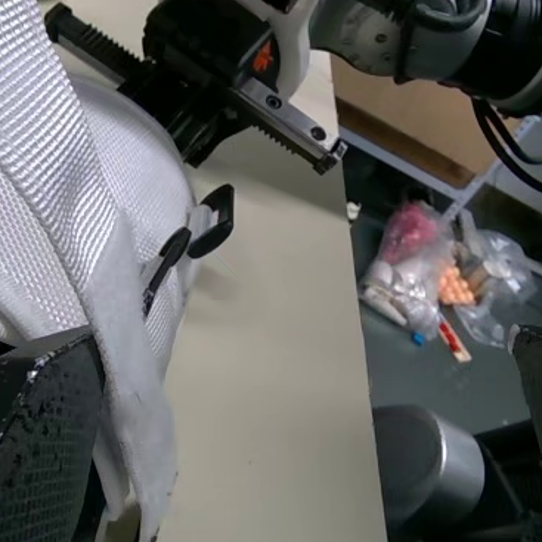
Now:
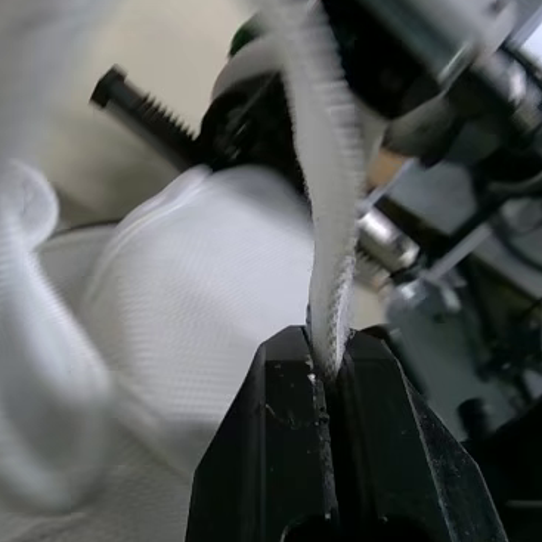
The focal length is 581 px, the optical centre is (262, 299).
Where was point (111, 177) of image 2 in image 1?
hidden
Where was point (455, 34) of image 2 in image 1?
out of view
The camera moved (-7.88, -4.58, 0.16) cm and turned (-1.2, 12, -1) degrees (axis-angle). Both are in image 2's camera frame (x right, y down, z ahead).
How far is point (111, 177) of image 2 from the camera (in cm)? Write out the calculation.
In image 1: hidden, so can't triangulate
Estimated depth ≈ 21.7 cm
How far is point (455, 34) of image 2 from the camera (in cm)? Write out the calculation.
In image 1: out of view, so can't triangulate
Estimated depth ≈ 14.6 cm
